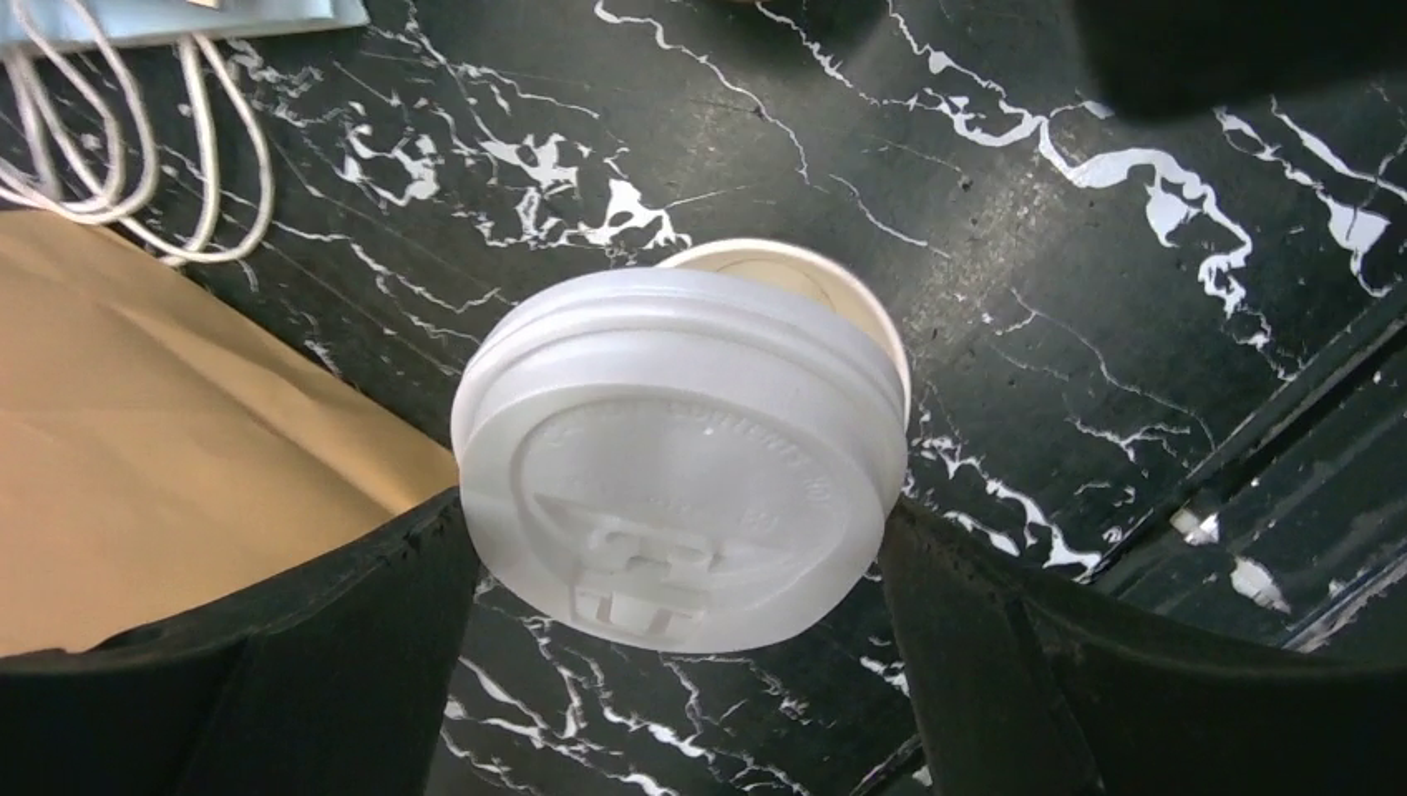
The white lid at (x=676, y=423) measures 3 in across.
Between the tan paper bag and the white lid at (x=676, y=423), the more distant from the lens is the tan paper bag.
